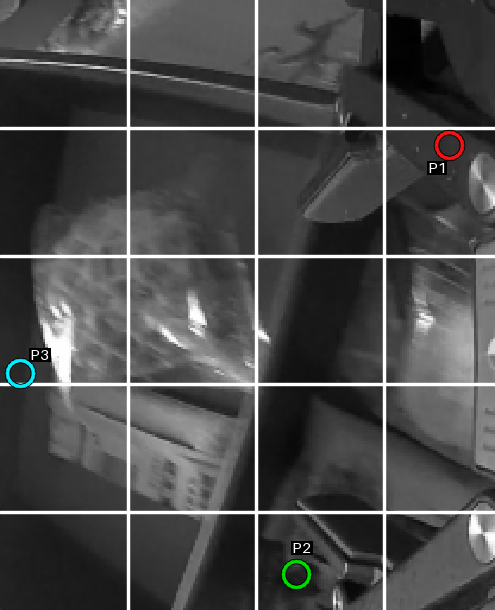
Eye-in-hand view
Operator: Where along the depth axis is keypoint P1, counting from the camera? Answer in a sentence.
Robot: The camera sees keypoint P1 at a depth of 6.8 cm.
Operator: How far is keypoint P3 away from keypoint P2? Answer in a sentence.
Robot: The actual distance between keypoint P3 and keypoint P2 is close to 19.0 cm.
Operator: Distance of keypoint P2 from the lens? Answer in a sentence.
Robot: Keypoint P2 sits 25.1 cm from the camera.
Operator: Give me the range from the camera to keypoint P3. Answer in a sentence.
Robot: From the lens, keypoint P3 is about 32.3 cm away.
